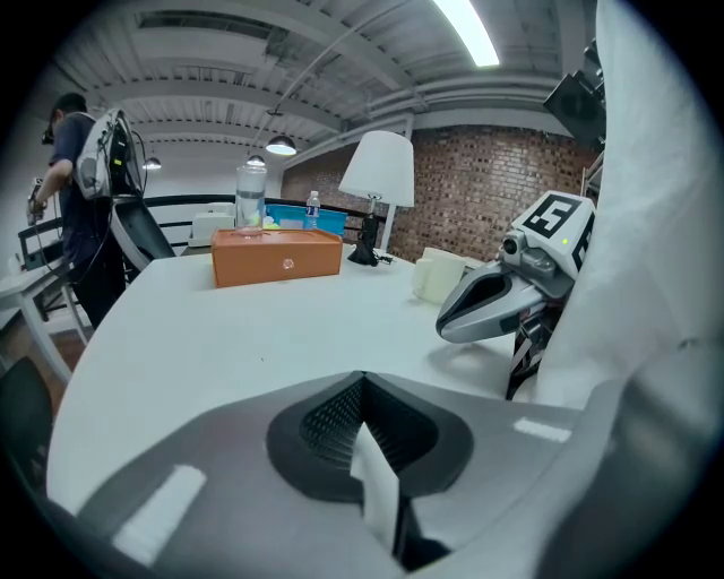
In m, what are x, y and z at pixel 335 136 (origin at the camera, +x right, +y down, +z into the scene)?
(-0.575, -3.422, 3.022)

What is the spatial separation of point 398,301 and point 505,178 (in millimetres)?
2149

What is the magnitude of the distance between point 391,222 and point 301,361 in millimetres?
2535

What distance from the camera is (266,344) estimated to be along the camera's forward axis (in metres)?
0.16

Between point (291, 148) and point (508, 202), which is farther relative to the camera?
point (291, 148)

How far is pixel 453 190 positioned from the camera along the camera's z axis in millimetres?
1756

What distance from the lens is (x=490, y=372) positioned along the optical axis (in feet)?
0.55

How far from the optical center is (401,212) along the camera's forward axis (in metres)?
2.33

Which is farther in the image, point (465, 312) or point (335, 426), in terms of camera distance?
point (465, 312)

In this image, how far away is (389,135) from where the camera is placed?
33.2cm

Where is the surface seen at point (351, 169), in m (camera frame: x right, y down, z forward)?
(-0.026, -0.310, 0.385)

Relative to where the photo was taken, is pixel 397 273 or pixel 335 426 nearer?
pixel 335 426

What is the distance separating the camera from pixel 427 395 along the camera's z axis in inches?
2.78

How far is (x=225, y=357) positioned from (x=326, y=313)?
13.3cm

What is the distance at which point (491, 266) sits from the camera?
172 mm

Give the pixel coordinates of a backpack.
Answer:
[85,170]

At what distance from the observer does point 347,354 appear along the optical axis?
0.556 feet

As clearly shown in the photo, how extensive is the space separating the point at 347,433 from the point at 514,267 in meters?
0.21
